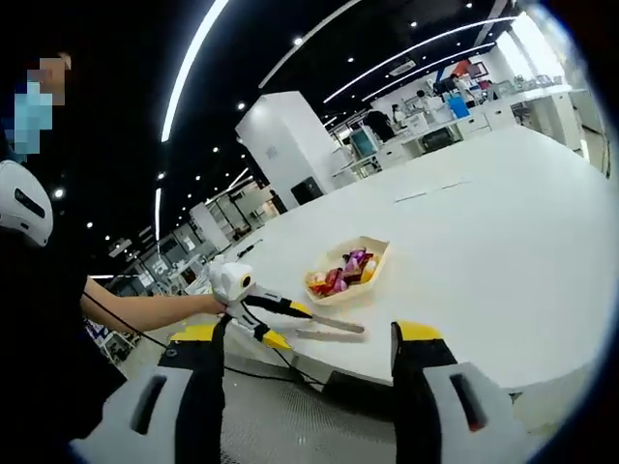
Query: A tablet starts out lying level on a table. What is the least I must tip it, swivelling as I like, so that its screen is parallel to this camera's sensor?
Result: 75 degrees.
